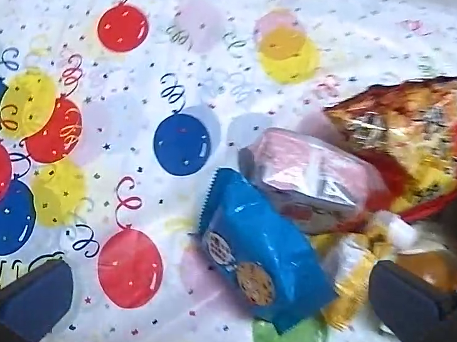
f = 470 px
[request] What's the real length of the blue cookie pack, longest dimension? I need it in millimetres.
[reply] 87 millimetres
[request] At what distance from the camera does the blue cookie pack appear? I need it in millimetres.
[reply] 228 millimetres
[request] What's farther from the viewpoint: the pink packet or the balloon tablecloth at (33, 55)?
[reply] the balloon tablecloth
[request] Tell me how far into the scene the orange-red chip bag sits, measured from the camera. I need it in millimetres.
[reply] 254 millimetres
